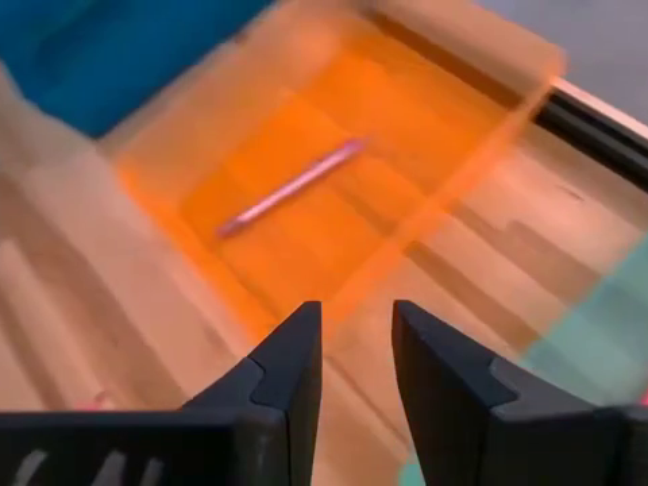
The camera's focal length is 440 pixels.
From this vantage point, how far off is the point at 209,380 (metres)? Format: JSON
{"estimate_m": 0.304}
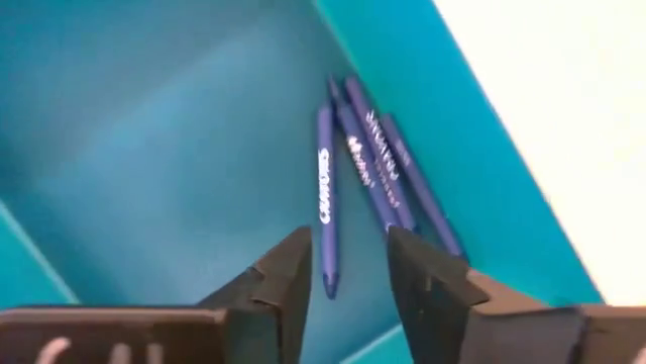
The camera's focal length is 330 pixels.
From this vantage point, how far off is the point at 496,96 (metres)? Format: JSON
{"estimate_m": 0.156}
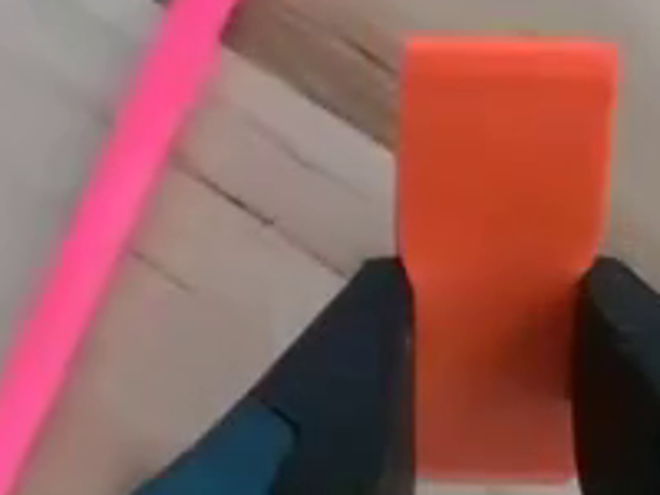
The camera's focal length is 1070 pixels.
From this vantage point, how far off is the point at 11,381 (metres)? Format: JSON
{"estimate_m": 0.153}
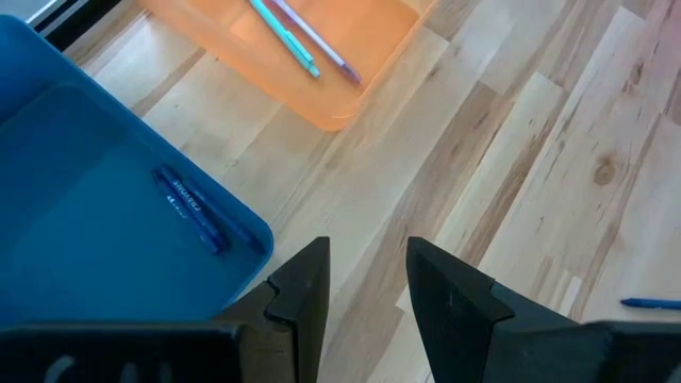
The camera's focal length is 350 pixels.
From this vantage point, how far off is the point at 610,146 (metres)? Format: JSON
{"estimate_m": 0.343}
